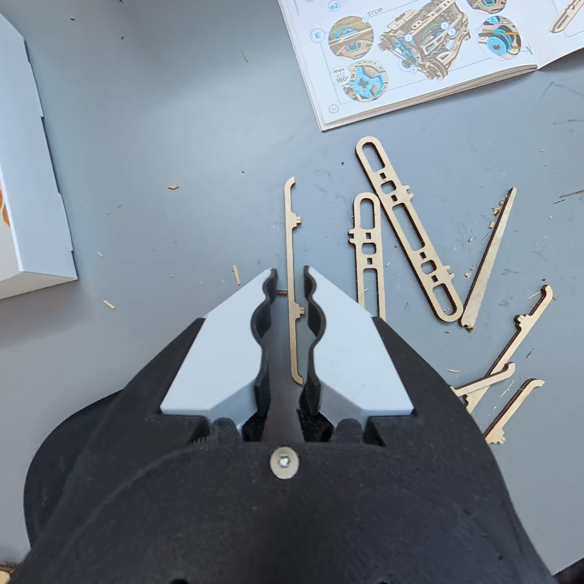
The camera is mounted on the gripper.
Question: What's the straight distance from the short slotted bar at (366, 252) over to the long slotted bar at (407, 227)?
Answer: 1.3in

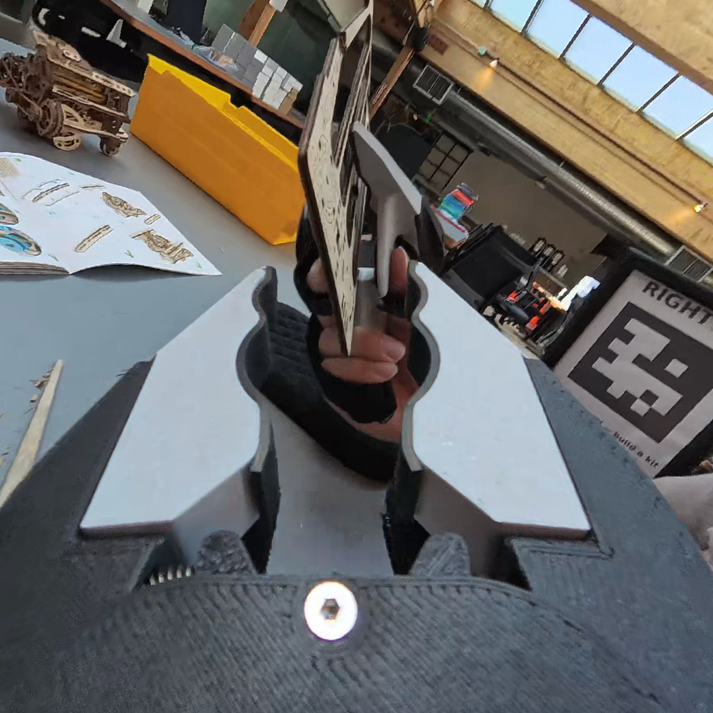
Question: What's the straight distance from pixel (169, 322) over to the yellow bin at (218, 153)?
Answer: 13.4in

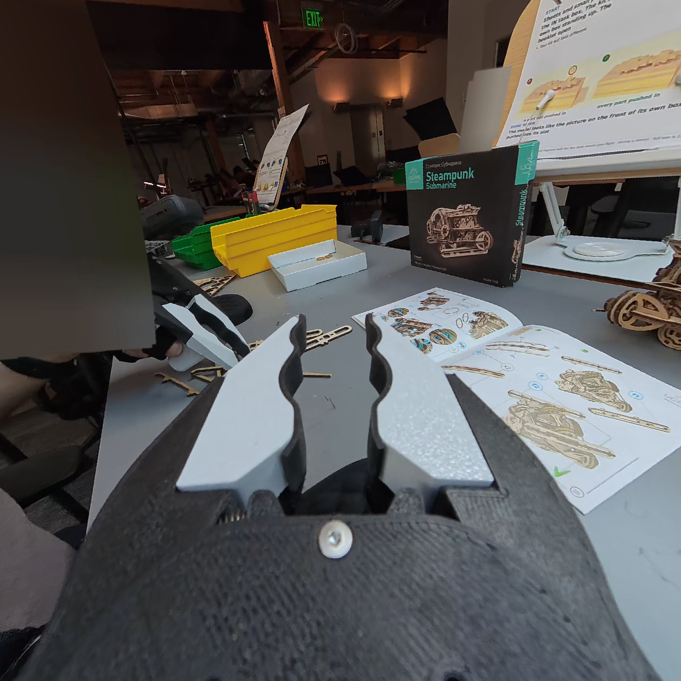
Question: What's the straight distance from the yellow bin at (276, 236) over to the dark box at (468, 217)?
Answer: 16.7in

